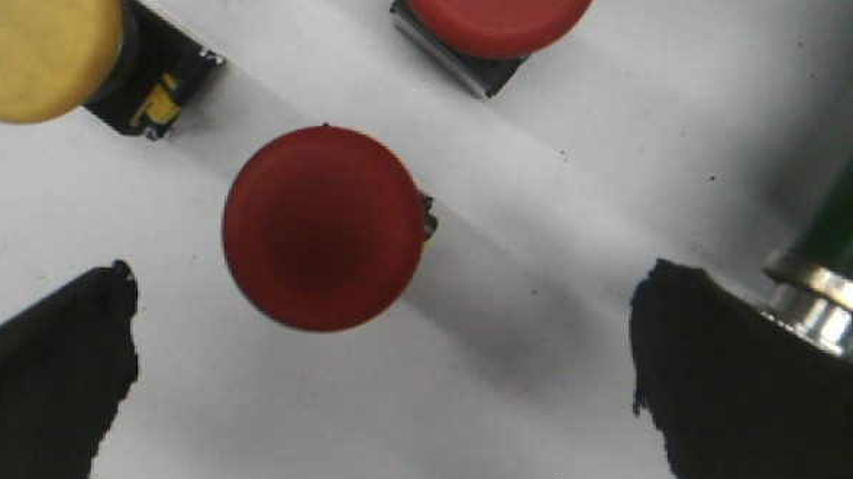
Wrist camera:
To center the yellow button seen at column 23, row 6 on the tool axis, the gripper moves 2.7 inches left and 2.0 inches up.
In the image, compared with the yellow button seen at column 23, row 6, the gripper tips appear lower.
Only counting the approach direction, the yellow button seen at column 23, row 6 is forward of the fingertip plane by 1.6 inches.
